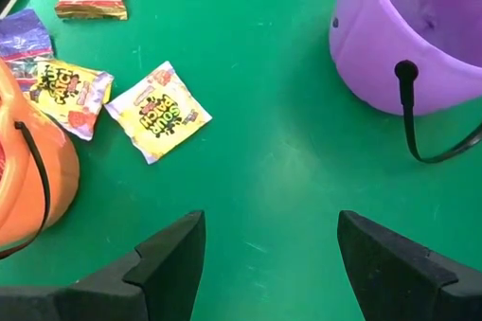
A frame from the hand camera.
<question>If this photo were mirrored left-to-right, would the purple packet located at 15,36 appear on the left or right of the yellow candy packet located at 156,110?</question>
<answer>Right</answer>
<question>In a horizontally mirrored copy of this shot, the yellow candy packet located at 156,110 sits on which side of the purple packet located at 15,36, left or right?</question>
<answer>Left</answer>
